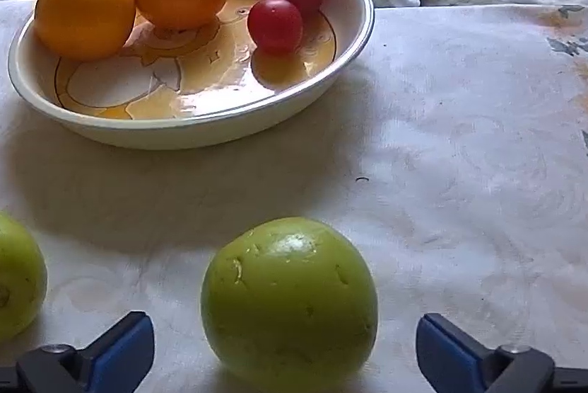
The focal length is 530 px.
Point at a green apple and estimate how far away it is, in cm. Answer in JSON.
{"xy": [287, 302], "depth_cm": 13.6}
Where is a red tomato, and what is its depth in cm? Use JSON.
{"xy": [272, 20], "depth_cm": 26.3}
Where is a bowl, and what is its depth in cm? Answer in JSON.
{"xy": [197, 88], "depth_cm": 26.0}
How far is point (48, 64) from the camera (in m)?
0.265
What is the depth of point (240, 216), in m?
0.213
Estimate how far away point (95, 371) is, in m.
0.096
